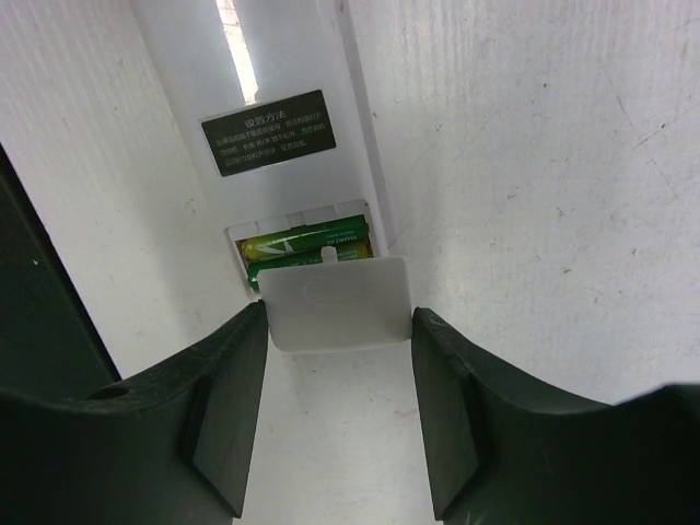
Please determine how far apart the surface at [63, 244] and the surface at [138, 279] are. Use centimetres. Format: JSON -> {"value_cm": 3.0}
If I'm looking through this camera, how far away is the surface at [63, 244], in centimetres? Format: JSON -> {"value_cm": 16.4}
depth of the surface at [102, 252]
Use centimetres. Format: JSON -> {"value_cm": 16.5}
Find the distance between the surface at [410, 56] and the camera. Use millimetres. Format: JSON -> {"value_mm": 132}
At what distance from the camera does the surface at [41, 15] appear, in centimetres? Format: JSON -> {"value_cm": 12.9}
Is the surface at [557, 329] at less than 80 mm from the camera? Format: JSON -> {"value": false}
